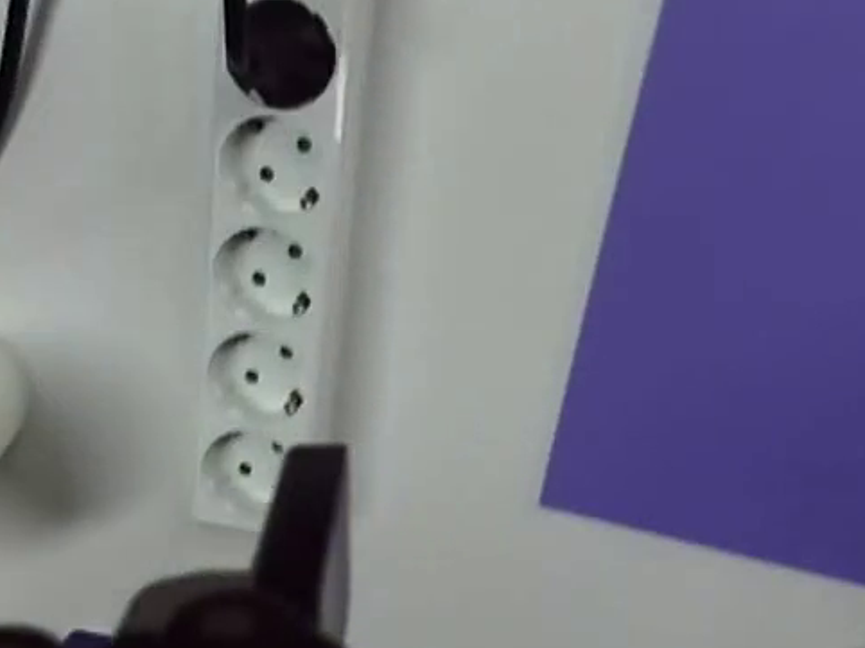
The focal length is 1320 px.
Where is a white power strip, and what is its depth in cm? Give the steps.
Position in the image: (284, 153)
Edge pixels: (213, 102), (357, 116)
Size in pixels = √((357 - 213)² + (116 - 102)²) = 145 px
True size ≈ 5.5 cm
Distance from the camera = focal length × true size / size in pixels = 1320 × 5.5 / 145 = 50.1 cm
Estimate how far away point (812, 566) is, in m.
0.546
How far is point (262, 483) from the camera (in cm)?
53.8
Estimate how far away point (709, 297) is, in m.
0.512
